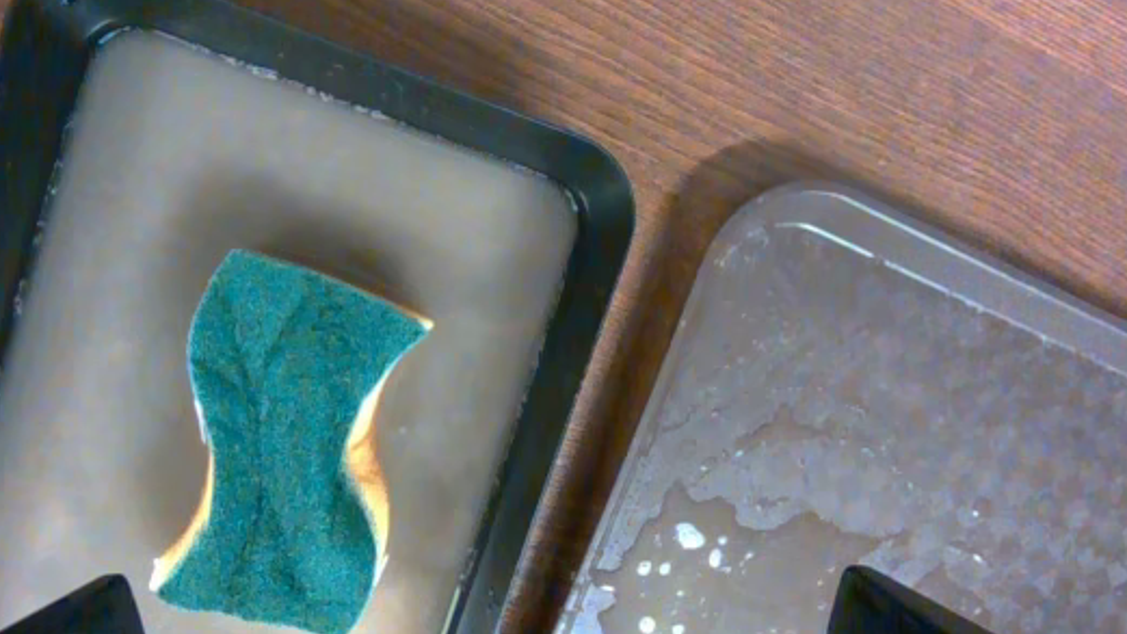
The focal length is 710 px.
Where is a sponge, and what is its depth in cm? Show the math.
Position in the image: (299, 340)
Edge pixels: (251, 619), (320, 276)
Span in the image = sqrt((320 - 251)^2 + (619 - 276)^2) = 350 px
Actual span ≈ 11.3 cm
Depth = focal length * actual span / span in the image = 710 * 11.3 / 350 = 22.9 cm
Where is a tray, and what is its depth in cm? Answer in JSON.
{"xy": [83, 16], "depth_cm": 20.9}
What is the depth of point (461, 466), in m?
0.26
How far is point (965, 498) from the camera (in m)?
0.31
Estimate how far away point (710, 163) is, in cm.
27.0
